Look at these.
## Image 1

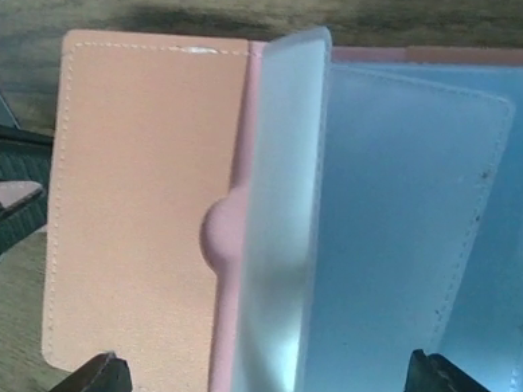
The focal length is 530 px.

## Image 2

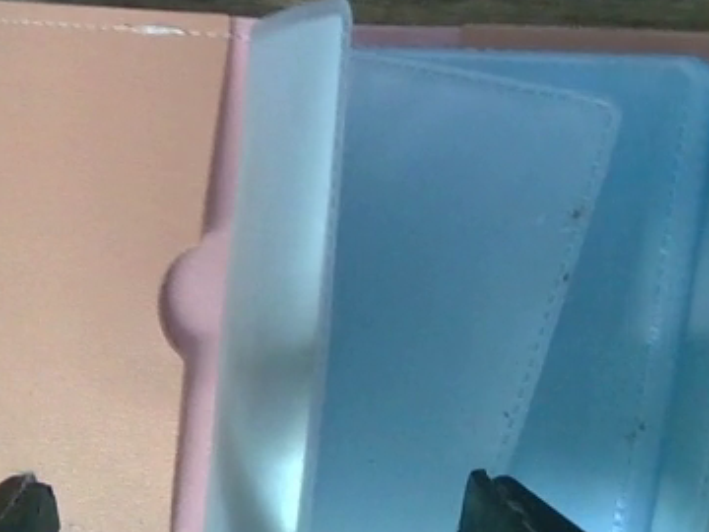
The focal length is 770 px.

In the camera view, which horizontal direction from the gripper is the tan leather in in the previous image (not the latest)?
left
